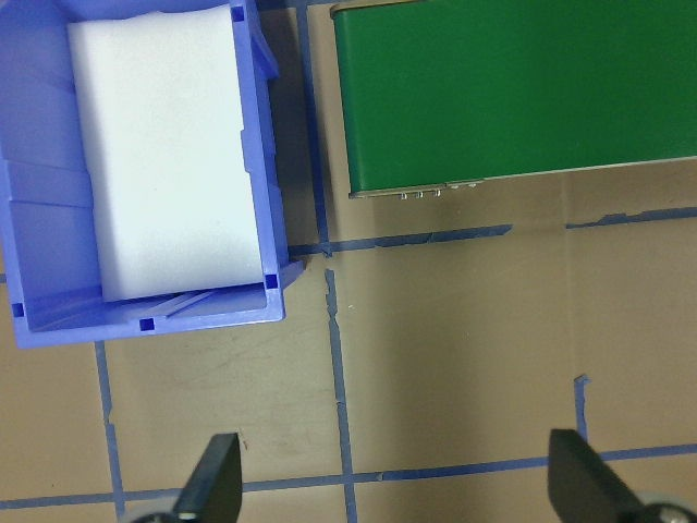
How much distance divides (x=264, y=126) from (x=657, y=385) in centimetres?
46.0

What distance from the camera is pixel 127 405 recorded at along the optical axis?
20.88 inches

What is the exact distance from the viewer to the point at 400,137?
43.1 centimetres

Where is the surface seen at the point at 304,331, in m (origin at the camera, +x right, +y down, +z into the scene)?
(-0.050, 0.072, 0.517)

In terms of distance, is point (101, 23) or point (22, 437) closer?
point (101, 23)

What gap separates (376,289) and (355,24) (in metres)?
0.244

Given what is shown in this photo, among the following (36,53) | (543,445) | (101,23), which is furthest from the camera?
(543,445)

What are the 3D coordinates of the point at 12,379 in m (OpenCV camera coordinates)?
(-0.360, 0.125, 0.531)

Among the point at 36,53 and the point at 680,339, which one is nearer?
the point at 36,53

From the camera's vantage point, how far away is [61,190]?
0.431m

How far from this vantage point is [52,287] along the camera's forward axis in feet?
1.348

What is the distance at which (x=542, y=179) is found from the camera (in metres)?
0.496

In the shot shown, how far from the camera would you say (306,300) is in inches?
20.26

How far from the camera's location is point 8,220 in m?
0.373

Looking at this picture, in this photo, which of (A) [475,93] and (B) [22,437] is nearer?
(A) [475,93]

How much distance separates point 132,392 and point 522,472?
16.31 inches

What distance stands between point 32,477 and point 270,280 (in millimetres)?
397

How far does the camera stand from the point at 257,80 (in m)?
0.404

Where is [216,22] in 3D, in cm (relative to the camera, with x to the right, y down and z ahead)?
(-12.6, -22.0, 46.2)

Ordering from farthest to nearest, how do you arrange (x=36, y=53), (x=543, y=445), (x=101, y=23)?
(x=543, y=445) → (x=101, y=23) → (x=36, y=53)

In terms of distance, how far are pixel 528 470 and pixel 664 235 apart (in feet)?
0.895

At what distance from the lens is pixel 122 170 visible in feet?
1.545

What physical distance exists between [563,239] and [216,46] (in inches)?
14.95
